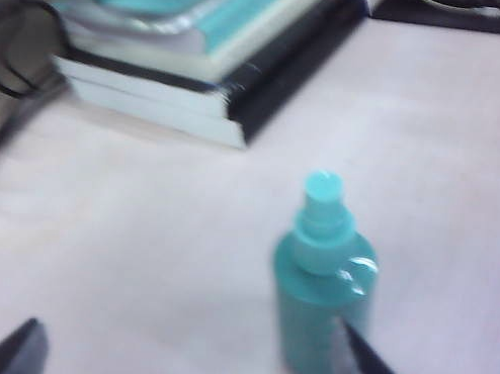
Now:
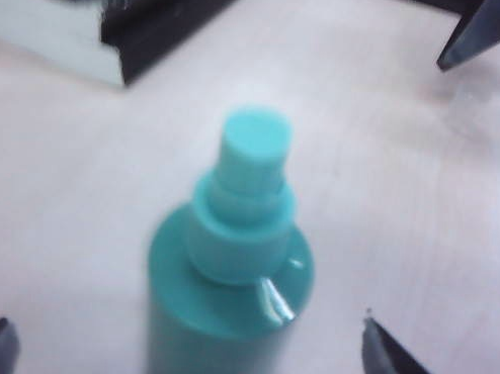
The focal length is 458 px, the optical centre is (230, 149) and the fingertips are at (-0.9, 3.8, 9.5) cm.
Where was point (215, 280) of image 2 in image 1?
[312, 273]
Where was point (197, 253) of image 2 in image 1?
[300, 257]
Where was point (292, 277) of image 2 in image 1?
[360, 268]
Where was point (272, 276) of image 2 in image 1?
[347, 268]
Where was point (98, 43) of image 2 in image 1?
[224, 120]
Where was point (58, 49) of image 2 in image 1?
[196, 126]
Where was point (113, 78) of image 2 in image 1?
[238, 142]
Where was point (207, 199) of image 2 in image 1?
[302, 225]
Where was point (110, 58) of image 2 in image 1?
[234, 128]
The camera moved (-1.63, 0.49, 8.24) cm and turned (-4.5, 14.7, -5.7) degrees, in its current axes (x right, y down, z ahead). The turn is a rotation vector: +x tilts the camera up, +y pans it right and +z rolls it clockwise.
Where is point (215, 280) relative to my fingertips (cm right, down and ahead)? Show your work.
Same point in image 1: (312, 273)
Lens distortion: small
Corrected for the turn = (312, 273) rotated by (4.5, -14.7, 5.7) degrees = (183, 236)
Shift in y = 236 - 280 = -44 px
Pixels from centre = 236 - 149 = 87 px
Depth = (focal length * move down - pixels from centre * move ahead) / shift = (458 * 0.49 - 87 * 8.24) / (-44) = (224.42 - 716.88) / (-44) = -492.46 / (-44) = 11.2 cm
Right of the camera = (x - centre x) * depth / focal length = (215 - 230) * 11.2 / 458 = -0.4 cm
Down from the camera = (y - centre y) * depth / focal length = (280 - 149) * 11.2 / 458 = 3.2 cm
From the fingertips = (right, down, depth) - fingertips = (-0.4, 3.2, 11.2) - (-0.9, 3.8, 9.5) = (0.5, -0.6, 1.7) cm
If I closed now, would that point be between the fingertips? no
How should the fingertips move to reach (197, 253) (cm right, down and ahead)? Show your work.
Same point in image 1: (300, 257)
Lens distortion: small
Corrected for the turn = (300, 257) rotated by (4.5, -14.7, 5.7) degrees = (173, 220)
Shift in y = 220 - 253 = -33 px
Pixels from centre = 220 - 149 = 71 px
Depth = (focal length * move down - pixels from centre * move ahead) / shift = (458 * 0.49 - 71 * 8.24) / (-33) = (224.42 - 585.04) / (-33) = -360.62 / (-33) = 10.9 cm
Right of the camera = (x - centre x) * depth / focal length = (197 - 230) * 10.9 / 458 = -0.8 cm
Down from the camera = (y - centre y) * depth / focal length = (253 - 149) * 10.9 / 458 = 2.5 cm
From the fingertips = (right, down, depth) - fingertips = (-0.8, 2.5, 10.9) - (-0.9, 3.8, 9.5) = (0.1, -1.3, 1.4) cm
If I closed now, would that point be between the fingertips? no
